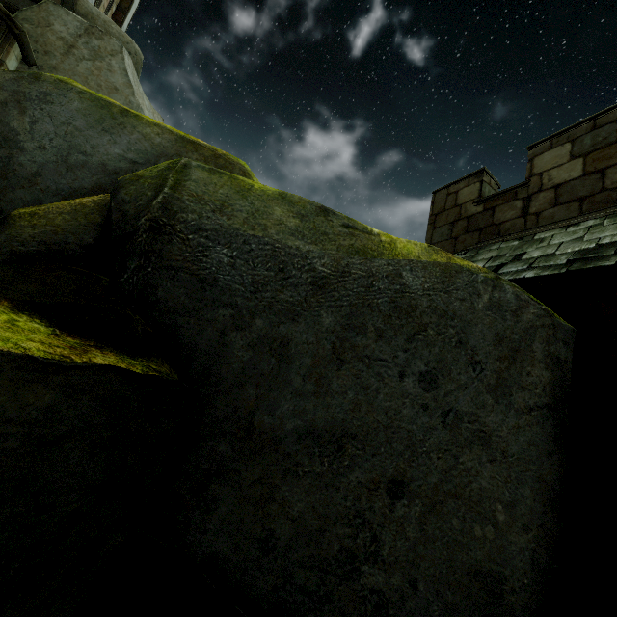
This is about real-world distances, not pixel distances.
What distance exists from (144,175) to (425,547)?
164 inches

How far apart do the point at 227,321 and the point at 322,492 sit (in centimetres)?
173

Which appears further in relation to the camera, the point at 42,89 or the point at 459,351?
the point at 42,89

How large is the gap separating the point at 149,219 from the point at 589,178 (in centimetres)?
632

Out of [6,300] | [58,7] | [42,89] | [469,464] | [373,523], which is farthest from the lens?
[58,7]

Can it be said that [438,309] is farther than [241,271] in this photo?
Yes

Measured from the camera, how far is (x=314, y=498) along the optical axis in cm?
273

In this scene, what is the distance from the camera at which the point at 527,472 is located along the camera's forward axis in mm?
2959

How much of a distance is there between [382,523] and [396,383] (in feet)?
3.95

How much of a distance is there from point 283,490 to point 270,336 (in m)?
1.36

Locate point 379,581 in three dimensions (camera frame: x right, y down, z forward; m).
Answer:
(0.60, 2.30, 2.60)

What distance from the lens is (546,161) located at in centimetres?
555

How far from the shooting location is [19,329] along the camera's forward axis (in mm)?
1804

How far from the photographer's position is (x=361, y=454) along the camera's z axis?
281cm

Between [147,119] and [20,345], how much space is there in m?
3.91

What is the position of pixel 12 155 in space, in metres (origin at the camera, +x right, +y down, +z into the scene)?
(-3.30, -1.70, 3.44)

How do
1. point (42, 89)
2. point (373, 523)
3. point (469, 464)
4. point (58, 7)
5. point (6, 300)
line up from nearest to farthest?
1. point (6, 300)
2. point (373, 523)
3. point (469, 464)
4. point (42, 89)
5. point (58, 7)

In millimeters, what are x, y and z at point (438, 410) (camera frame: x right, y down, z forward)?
(1220, 957, 2902)

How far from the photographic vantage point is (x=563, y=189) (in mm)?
5141

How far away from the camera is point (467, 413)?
9.62 ft

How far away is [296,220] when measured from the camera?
301 cm

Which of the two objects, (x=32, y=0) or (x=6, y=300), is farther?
(x=32, y=0)

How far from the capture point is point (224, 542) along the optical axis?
2611 mm
